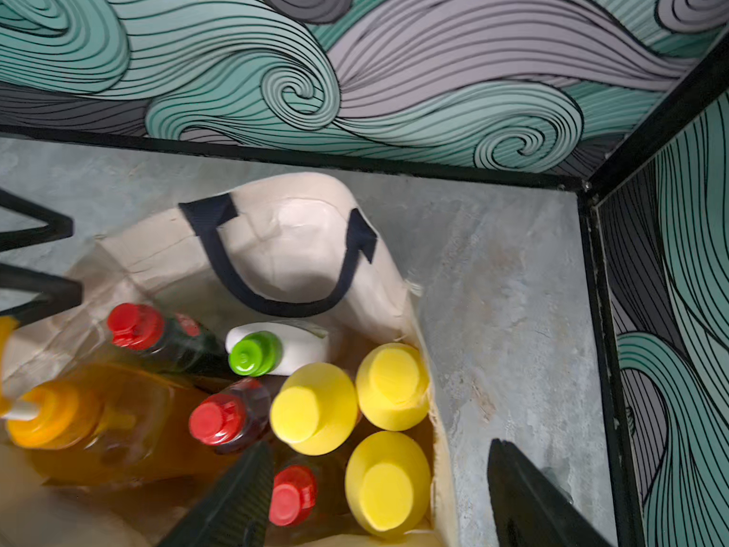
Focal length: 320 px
Prompt: Lateral shift needed to align the end effector with the shopping bag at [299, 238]? Measure in cm. Roughly is fine. Digits only. Use signs: + is right.
Response: -8

Prompt: Please say if the dish soap bottles is on the left or right of the tool.
Response: left

Prompt: Distance from the jaw tips to the dish soap bottles along the approach axis? Measure in cm. Roughly is fine. Digits only.
Response: 6

Prompt: Along the gripper's pointing direction, how far is the fingertip plane from the shopping bag? Measure in cm. Roughly is fine. Digits only.
Response: 24

